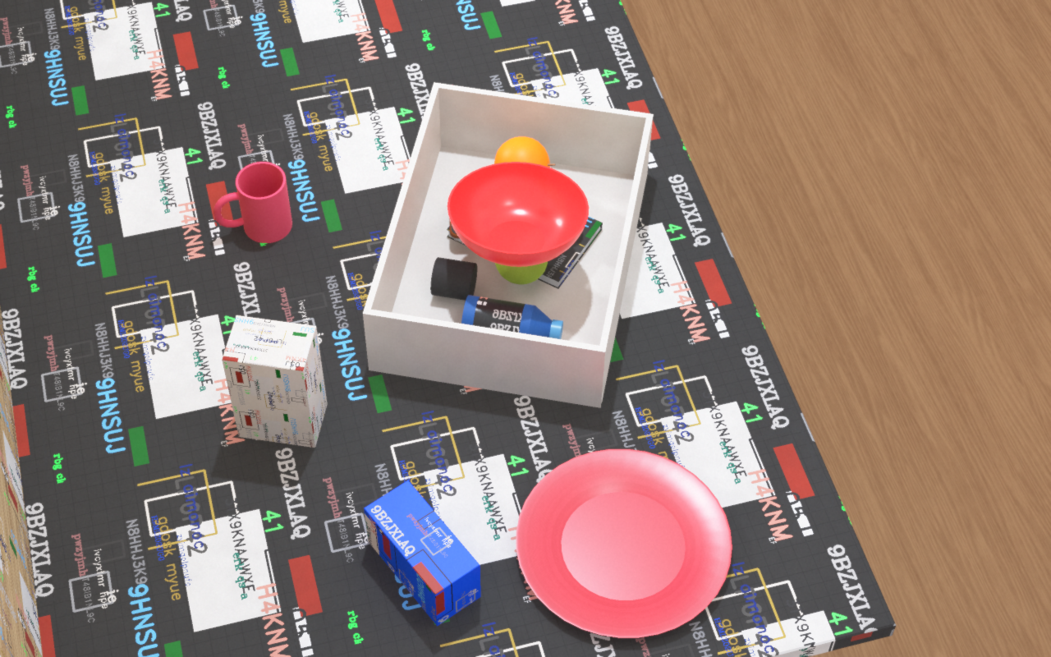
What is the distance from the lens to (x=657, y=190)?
95.76 inches

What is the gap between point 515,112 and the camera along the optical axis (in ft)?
7.841

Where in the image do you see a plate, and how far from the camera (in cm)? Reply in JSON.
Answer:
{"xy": [623, 543], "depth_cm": 209.4}

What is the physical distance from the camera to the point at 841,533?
6.922 ft

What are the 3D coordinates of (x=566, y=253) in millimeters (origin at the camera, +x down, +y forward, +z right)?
(-100, 2339, 54)

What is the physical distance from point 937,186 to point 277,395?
1869mm

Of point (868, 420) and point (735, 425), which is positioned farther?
point (868, 420)

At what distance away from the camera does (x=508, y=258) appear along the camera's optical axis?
2165 mm

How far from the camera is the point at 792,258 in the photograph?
134.85 inches

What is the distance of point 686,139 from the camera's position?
3.610 metres

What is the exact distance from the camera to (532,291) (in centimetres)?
232.1

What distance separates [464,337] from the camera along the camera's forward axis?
2.149 metres

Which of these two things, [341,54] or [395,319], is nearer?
[395,319]

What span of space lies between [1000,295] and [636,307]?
1.312 metres

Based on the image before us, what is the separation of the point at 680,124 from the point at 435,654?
1857 millimetres

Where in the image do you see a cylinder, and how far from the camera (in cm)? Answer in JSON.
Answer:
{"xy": [453, 278], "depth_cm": 227.4}

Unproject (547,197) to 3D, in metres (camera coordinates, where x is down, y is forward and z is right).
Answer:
(-0.170, 2.287, 0.028)

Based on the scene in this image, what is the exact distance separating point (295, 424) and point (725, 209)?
1.558m

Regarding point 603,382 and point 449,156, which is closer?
point 603,382
